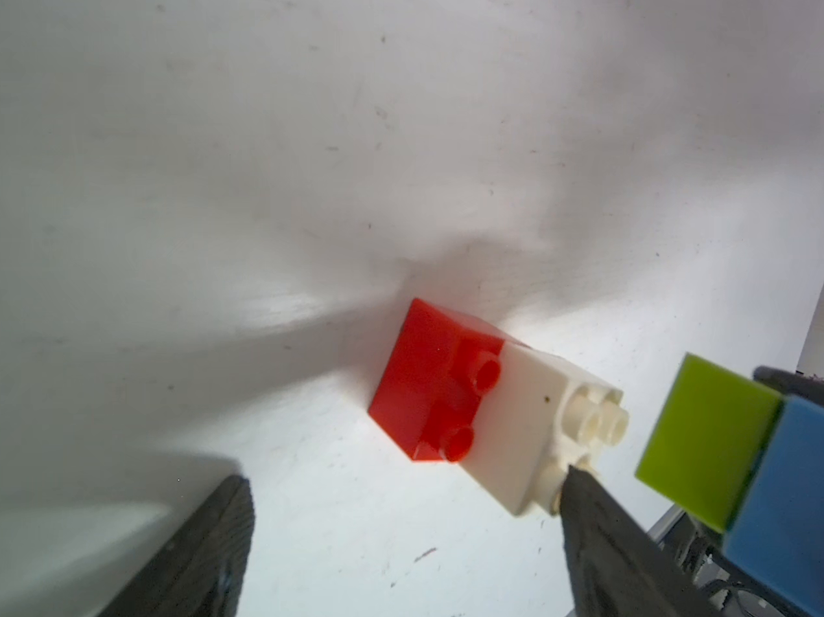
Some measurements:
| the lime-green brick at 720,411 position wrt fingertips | right by 7.2 cm, up by 1.2 cm, forward by 1.1 cm |
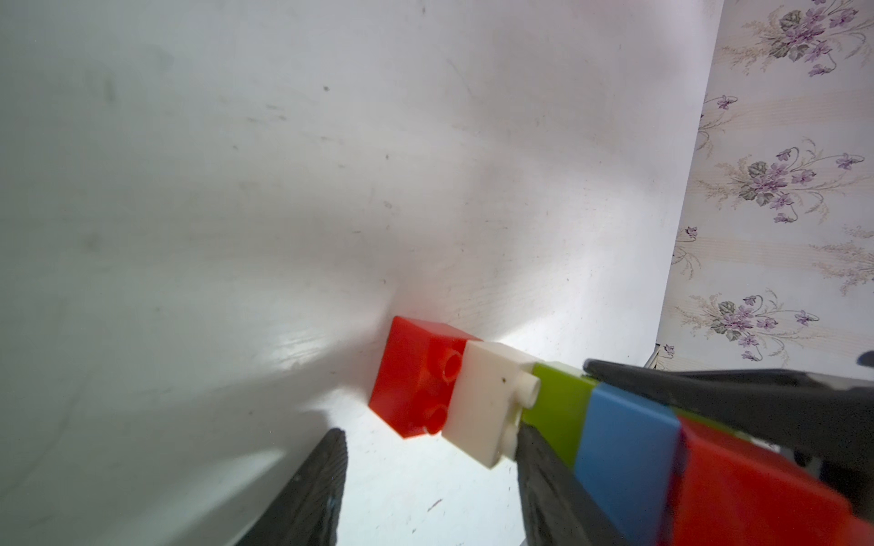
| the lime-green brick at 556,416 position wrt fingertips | right by 3.9 cm, up by 0.6 cm, forward by 0.4 cm |
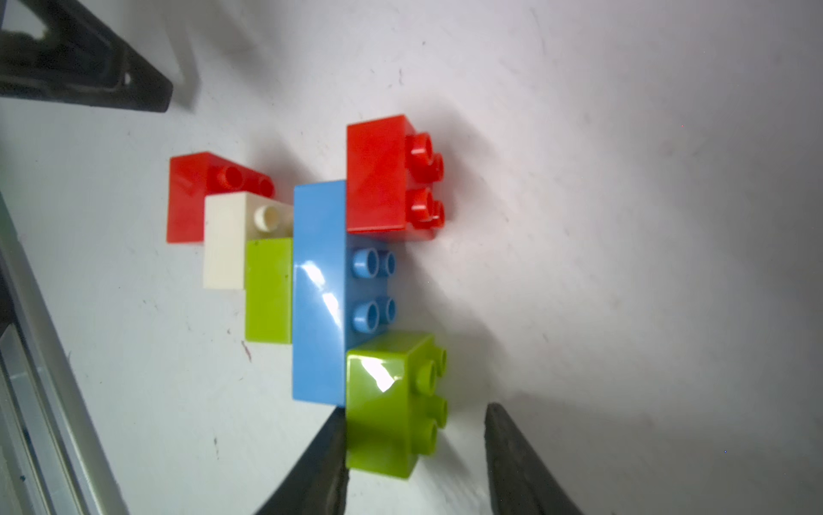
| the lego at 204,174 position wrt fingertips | left by 7.8 cm, up by 6.5 cm, forward by 4.6 cm |
